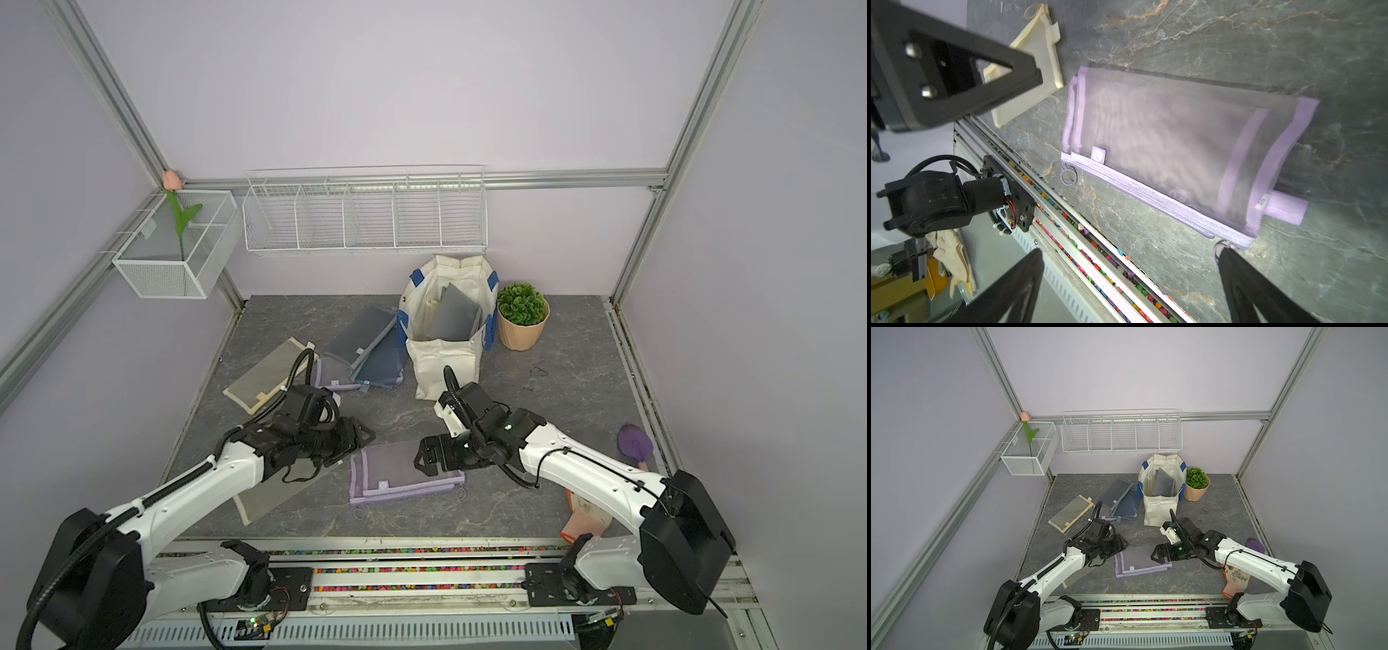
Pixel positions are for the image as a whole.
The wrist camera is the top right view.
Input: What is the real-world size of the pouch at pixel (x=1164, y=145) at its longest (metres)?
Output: about 0.25 metres
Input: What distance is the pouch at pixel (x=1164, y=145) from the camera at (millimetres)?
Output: about 193 millimetres
